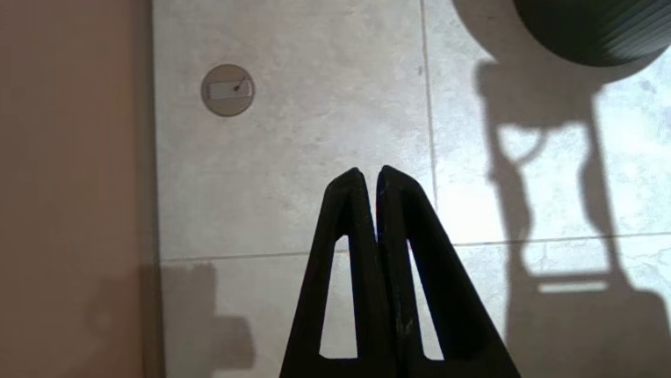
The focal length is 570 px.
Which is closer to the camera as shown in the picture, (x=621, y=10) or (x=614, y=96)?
(x=621, y=10)

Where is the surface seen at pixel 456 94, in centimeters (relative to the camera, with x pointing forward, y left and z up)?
(64.8, -13.2, 10.4)

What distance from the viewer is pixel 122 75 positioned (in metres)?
0.54

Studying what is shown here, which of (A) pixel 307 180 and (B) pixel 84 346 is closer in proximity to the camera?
(B) pixel 84 346

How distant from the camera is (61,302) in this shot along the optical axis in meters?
0.40

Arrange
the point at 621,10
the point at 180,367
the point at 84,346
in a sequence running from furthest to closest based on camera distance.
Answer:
the point at 180,367
the point at 621,10
the point at 84,346

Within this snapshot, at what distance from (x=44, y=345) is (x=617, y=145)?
59.5 cm

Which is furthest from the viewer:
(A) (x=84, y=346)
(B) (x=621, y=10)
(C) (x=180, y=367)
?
(C) (x=180, y=367)

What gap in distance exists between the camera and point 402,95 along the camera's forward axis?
647 mm

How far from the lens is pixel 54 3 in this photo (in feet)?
1.36

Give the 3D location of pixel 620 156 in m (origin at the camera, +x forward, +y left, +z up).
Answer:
(0.644, -0.312, 0.034)

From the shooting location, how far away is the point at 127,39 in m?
0.56

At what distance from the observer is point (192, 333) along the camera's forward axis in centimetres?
60.5

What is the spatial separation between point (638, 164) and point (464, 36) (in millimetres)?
239

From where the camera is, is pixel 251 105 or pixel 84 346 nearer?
pixel 84 346

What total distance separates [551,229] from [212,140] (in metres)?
0.38

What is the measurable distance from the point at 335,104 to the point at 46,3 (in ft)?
1.03

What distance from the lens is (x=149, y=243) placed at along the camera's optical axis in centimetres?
58.3

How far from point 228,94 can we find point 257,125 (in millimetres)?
47

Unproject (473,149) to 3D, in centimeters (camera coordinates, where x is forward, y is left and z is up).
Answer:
(64.2, -15.0, 4.3)

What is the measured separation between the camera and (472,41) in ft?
2.15

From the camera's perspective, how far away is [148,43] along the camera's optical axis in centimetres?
61.6

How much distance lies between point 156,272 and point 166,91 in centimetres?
19.8
